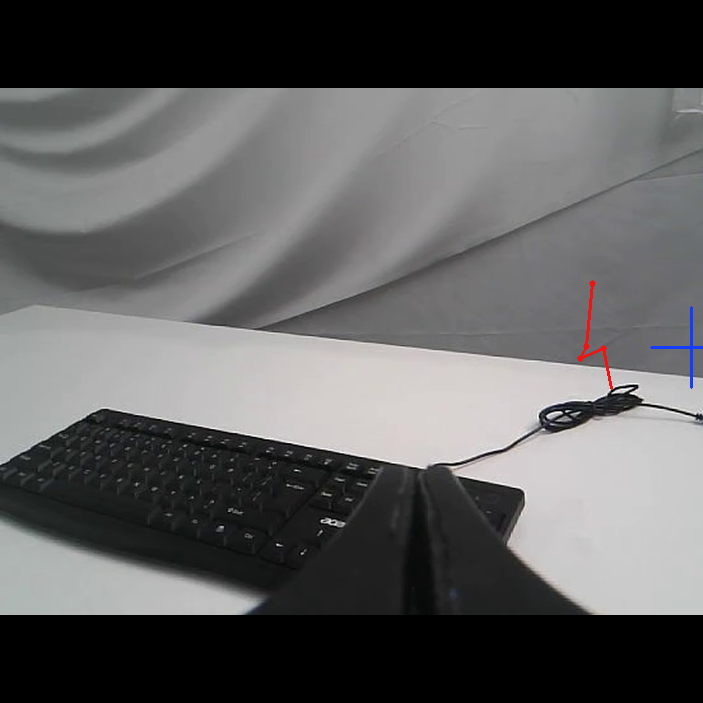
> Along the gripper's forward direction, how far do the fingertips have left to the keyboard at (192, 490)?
The keyboard at (192, 490) is 31.9 cm ahead.
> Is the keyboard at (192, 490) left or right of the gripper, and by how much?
16.1 cm to the left or so.
